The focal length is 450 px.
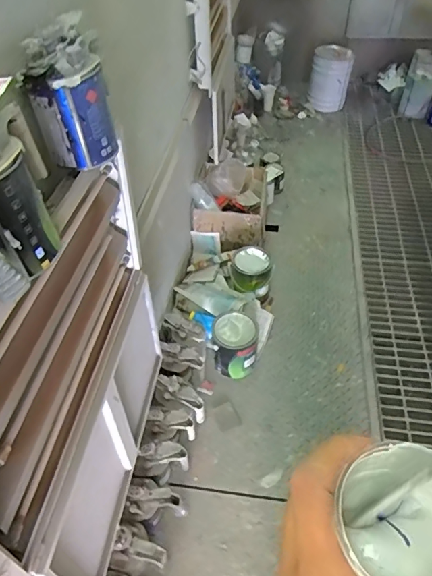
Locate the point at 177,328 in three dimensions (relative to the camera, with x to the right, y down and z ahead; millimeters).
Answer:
(-133, 140, 1561)

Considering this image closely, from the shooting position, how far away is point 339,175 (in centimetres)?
244.1

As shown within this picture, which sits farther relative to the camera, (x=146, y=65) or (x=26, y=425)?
(x=146, y=65)

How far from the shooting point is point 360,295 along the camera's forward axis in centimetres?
187.6

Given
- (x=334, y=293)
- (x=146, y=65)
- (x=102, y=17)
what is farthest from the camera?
(x=334, y=293)

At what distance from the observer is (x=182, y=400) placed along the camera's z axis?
1.377m

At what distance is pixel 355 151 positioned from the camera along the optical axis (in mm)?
2588

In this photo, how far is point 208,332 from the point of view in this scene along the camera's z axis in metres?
1.681

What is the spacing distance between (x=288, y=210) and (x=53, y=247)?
169.8cm

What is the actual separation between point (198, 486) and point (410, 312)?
108.9 cm

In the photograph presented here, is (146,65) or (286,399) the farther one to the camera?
(286,399)

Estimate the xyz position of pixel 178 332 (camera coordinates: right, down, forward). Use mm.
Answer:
(-129, 152, 1564)

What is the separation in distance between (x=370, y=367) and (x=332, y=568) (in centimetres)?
151.6

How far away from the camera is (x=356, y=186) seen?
2387mm

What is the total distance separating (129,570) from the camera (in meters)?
1.131

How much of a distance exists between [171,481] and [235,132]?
188.3 centimetres

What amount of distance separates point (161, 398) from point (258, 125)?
196.8 cm

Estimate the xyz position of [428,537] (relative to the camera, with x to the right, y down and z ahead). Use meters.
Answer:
(0.108, 0.127, 0.230)

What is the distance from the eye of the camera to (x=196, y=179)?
1921 millimetres

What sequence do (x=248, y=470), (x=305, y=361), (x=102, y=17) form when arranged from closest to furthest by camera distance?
1. (x=102, y=17)
2. (x=248, y=470)
3. (x=305, y=361)

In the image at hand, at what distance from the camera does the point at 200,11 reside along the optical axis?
150.6 centimetres

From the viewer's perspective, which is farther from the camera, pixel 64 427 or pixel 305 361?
pixel 305 361

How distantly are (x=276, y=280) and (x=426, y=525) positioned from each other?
1.633 meters
